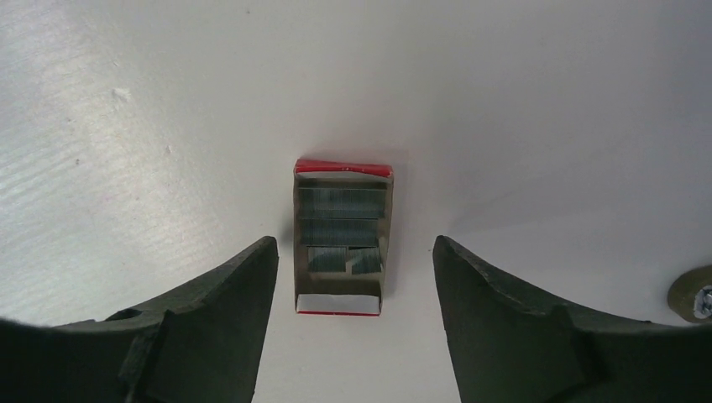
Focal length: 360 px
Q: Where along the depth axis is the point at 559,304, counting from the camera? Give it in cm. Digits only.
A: 8.1
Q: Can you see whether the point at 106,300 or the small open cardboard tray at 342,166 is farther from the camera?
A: point at 106,300
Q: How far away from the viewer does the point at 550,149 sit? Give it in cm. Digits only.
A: 14.5
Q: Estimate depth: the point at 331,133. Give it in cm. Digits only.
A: 14.0
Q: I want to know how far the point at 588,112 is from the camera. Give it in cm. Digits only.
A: 14.0
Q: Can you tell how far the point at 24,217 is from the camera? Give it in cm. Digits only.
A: 14.7
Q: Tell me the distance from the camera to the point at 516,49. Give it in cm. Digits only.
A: 13.0
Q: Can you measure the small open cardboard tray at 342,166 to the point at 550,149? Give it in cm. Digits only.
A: 8.4
